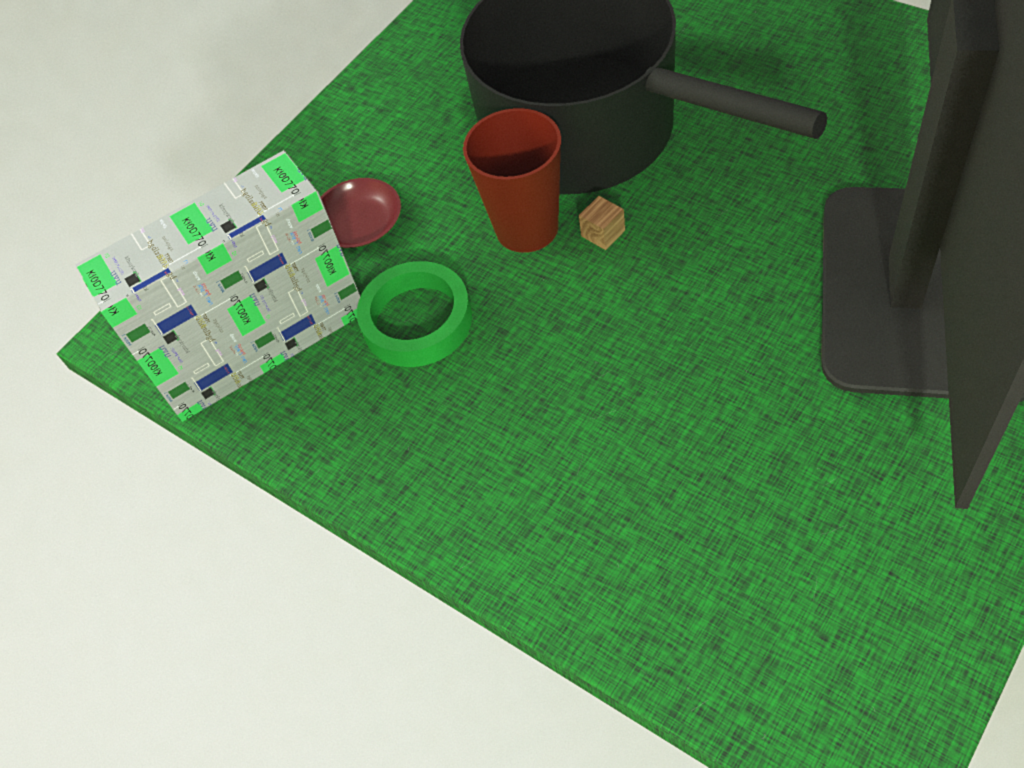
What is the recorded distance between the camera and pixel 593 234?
0.995 m

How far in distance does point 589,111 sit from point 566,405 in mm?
262

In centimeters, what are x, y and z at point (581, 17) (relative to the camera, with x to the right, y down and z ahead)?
(7.1, -37.2, 110.2)

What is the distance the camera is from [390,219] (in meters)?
1.046

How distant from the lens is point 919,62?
1.079 metres

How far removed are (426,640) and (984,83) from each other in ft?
3.874

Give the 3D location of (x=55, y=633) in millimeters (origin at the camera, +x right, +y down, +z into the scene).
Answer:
(-726, 397, 1724)

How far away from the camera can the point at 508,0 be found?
1.065m

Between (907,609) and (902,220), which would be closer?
(907,609)

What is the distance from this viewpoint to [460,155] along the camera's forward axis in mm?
1092

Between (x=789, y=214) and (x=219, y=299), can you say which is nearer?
(x=219, y=299)

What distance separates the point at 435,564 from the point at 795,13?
705mm

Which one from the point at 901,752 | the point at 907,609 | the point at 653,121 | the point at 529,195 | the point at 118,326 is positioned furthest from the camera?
the point at 653,121

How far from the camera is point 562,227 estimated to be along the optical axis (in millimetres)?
1022

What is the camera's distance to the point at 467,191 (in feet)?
3.490

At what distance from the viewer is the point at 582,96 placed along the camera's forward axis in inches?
43.71

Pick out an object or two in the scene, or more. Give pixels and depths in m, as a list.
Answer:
- cube (602, 222): 0.981 m
- bowl (361, 210): 1.063 m

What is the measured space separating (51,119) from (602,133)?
6.095 feet
